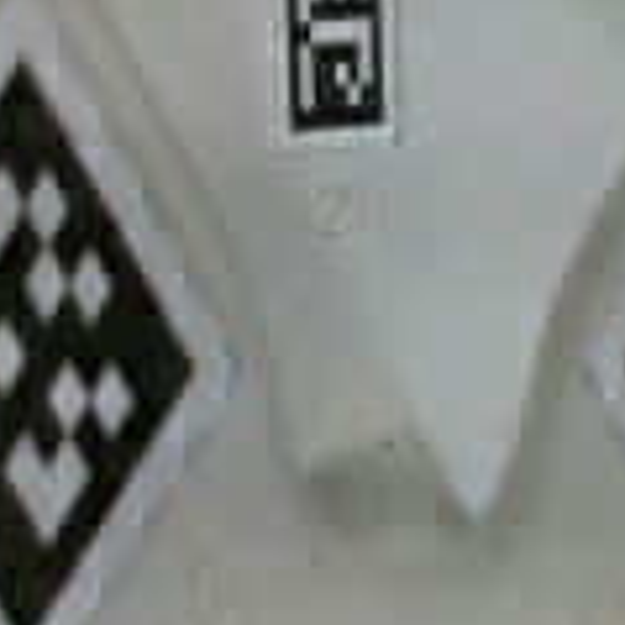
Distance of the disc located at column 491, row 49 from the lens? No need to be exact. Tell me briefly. The range from the camera to the disc located at column 491, row 49 is 17 cm.
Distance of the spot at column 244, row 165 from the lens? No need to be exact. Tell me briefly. The range from the camera to the spot at column 244, row 165 is 17 cm.
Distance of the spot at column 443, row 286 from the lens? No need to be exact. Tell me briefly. The range from the camera to the spot at column 443, row 286 is 16 cm.
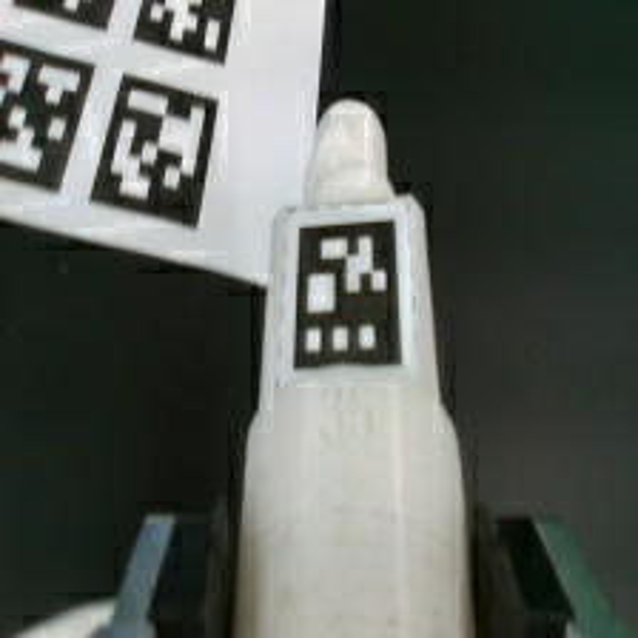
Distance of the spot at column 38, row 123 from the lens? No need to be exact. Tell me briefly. The range from the camera to the spot at column 38, row 123 is 21 cm.
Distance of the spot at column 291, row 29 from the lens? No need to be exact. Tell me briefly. The range from the camera to the spot at column 291, row 29 is 25 cm.
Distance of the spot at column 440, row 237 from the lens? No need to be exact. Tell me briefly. The range from the camera to the spot at column 440, row 237 is 22 cm.
